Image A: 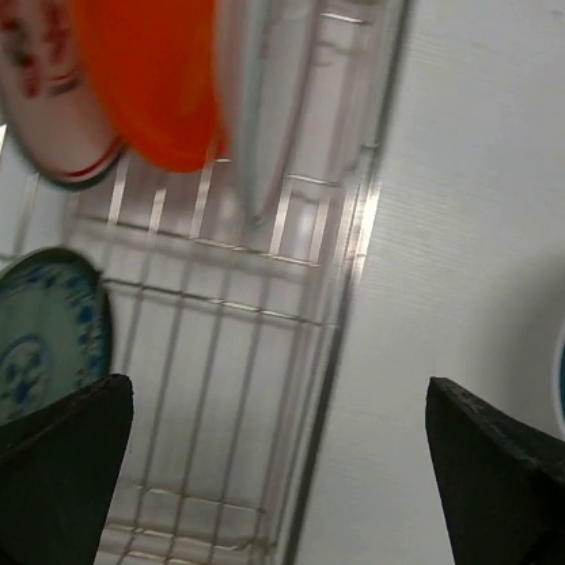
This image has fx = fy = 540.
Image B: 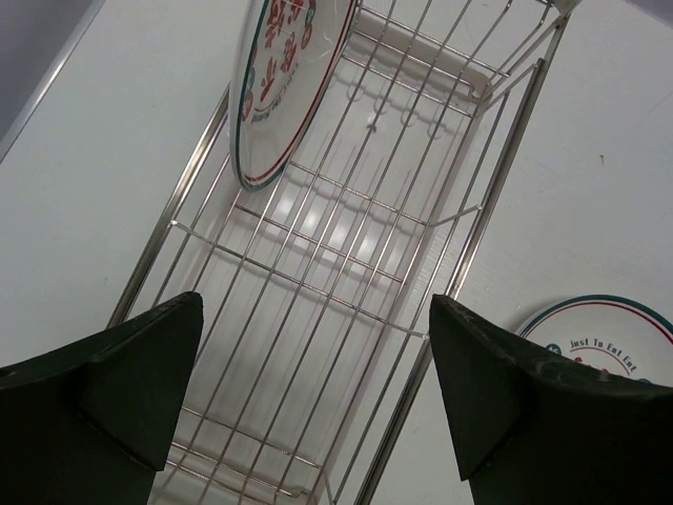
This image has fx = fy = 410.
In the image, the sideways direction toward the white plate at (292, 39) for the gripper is left.
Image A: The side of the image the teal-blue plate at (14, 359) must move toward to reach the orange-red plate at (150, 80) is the right.
